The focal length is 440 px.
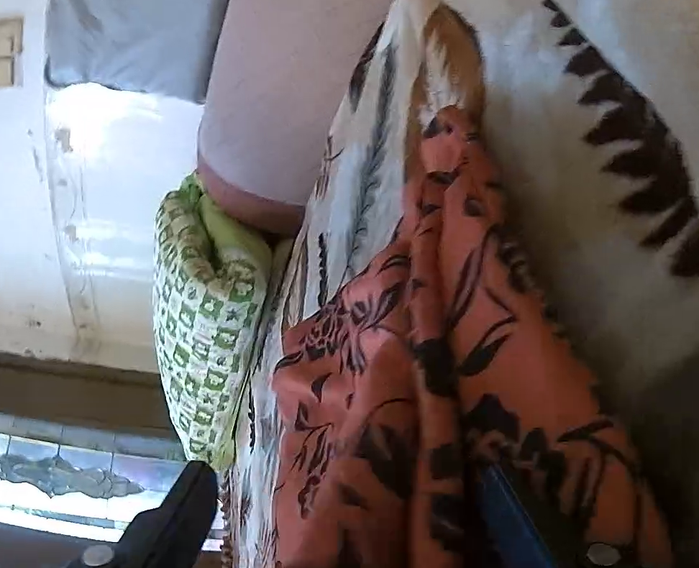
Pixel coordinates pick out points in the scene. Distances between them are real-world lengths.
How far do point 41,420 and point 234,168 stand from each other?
1.136 meters

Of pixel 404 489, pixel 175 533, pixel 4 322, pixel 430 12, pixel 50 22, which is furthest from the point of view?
pixel 4 322

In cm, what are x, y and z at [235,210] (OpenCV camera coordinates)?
(-19.2, -12.8, 72.9)

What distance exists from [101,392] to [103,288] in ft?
1.213

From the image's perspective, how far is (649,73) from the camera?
0.273ft

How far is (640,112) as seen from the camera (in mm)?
125

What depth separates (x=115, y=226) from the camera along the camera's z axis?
3.447 feet

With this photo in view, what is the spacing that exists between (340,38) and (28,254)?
1.122 meters

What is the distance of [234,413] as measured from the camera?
793mm

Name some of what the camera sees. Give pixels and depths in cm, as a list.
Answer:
- garment [409,413]: 13.3 cm

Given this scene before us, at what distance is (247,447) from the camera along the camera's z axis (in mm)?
765

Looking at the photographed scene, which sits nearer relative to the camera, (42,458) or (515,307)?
(515,307)

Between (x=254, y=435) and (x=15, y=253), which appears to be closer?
(x=254, y=435)

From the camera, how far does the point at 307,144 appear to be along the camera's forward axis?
2.001ft

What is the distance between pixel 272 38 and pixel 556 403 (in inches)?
22.50

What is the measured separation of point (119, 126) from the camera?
849 millimetres

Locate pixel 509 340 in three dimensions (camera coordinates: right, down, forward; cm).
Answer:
(4.8, 1.6, 12.6)

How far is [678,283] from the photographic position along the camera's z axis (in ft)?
0.335
